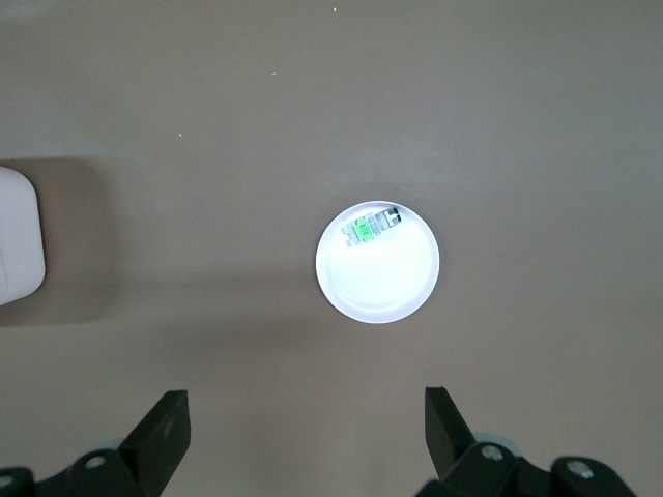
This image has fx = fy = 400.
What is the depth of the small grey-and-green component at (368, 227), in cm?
57.5
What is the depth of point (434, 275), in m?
0.598
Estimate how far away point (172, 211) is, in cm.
61.2
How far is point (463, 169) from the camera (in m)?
0.599
